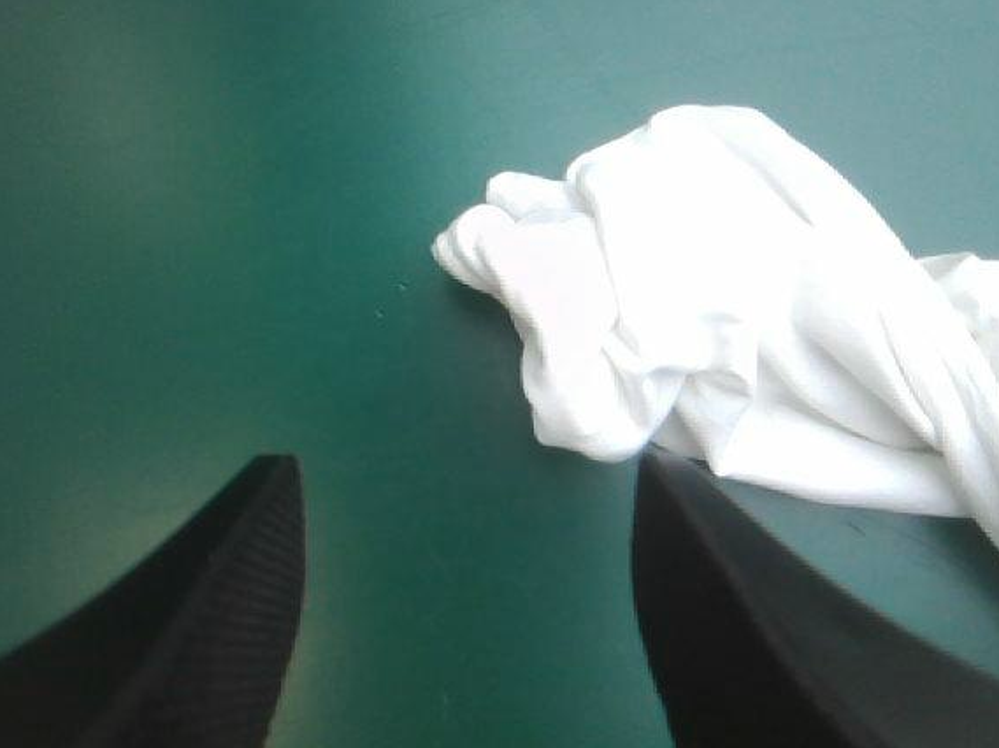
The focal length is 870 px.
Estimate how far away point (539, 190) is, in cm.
31.1
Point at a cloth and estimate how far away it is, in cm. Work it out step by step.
Location: (720, 364)
Edges: (716, 473), (809, 150)
Span in the image = sqrt((809 - 716)^2 + (473 - 150)^2) = 336 px
Real span: about 11.7 cm
Distance from the camera = focal length * real span / span in the image = 870 * 11.7 / 336 = 30.3 cm
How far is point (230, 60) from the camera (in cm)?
34.8
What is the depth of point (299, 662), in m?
0.300
